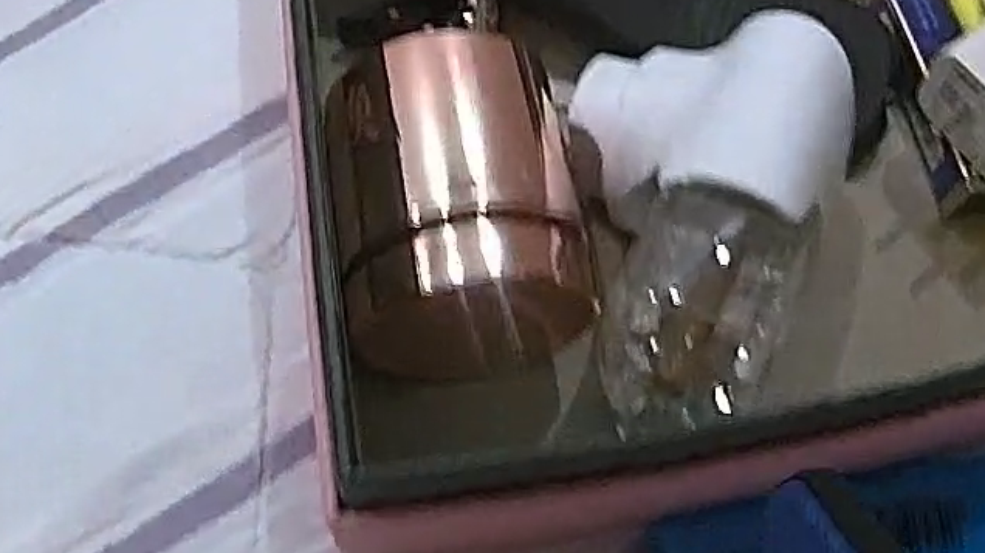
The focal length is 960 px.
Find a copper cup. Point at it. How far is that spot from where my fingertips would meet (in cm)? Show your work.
Where the fingertips would meet: at (361, 453), depth: about 13.1 cm
Copper cup: at (465, 250), depth: about 15.6 cm
Ahead = object depth - fingertip depth = 15.6 - 13.1 = 2.5 cm
Right of the fingertips: about 1.7 cm
Down from the fingertips: about -2.7 cm
Total distance = sqrt(ahead^2 + right^2 + down^2) = sqrt(2.5^2 + 1.7^2 + (-2.7)^2) = 4.1 cm
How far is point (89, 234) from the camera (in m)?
0.212
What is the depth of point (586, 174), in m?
0.184
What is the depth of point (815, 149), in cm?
15.6
